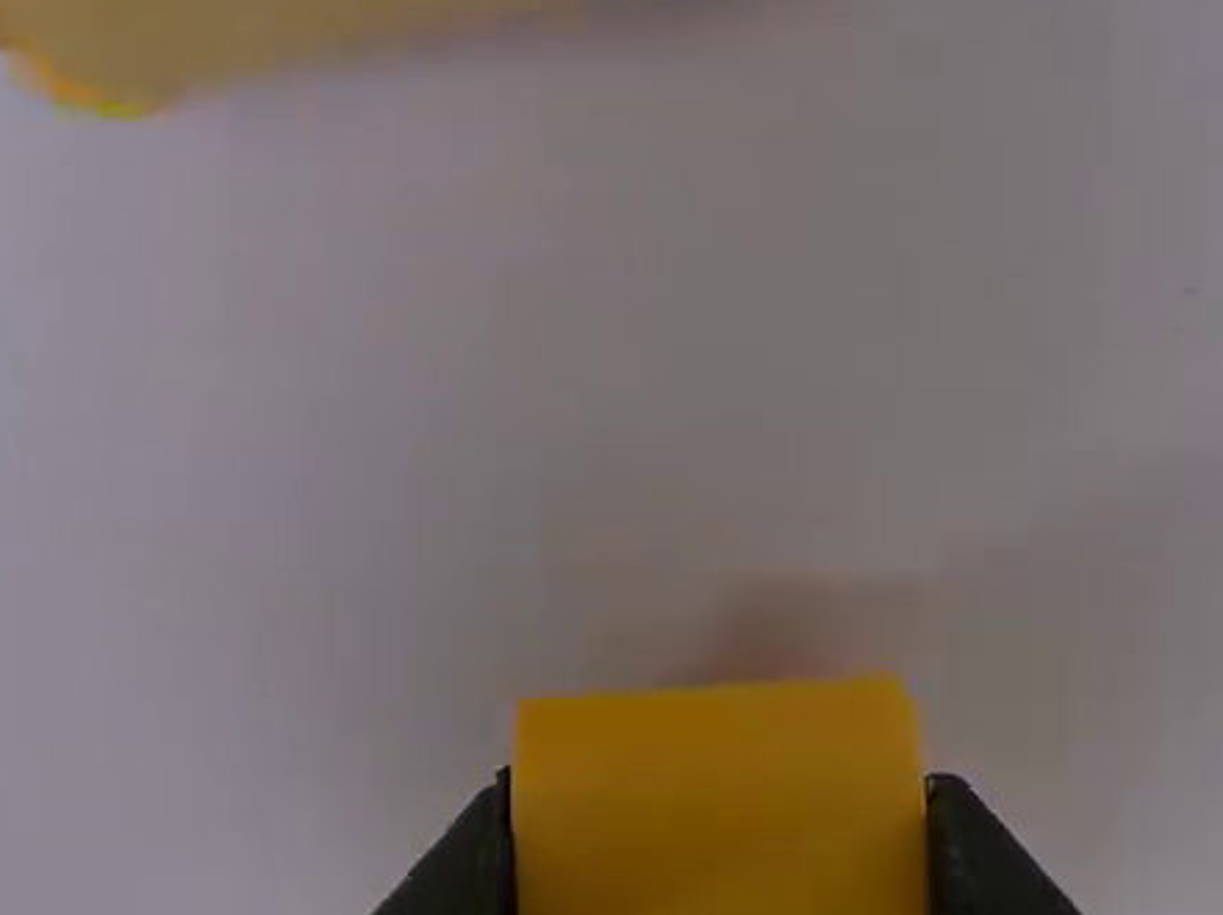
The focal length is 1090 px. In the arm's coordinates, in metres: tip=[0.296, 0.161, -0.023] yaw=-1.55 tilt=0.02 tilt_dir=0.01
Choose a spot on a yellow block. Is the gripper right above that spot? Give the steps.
Yellow block: pixel (722, 849)
Where the gripper would land: (729, 844)
Error right in the image ~ -0.001 m
Error up in the image ~ 0.009 m
Image right, in the arm's axes = (cos(yaw), sin(yaw)) = (cos(-1.55), sin(-1.55)) = (0.021, -1.000)
Image up, in the arm's axes = (-sin(yaw), cos(yaw)) = (1.000, 0.021)
Move = error right * image right + error up * image up = -0.001 * (0.021, -1.000) + 0.009 * (1.000, 0.021) = (0.009, 0.001) m
New position = tip + move = (0.296, 0.161) + (0.009, 0.001) = (0.305, 0.162) m
Length of the move = sqrt(0.009**2 + 0.001**2) = 0.009 m
Lined up (within 0.02 m)? 0.009 < 0.02, so yes
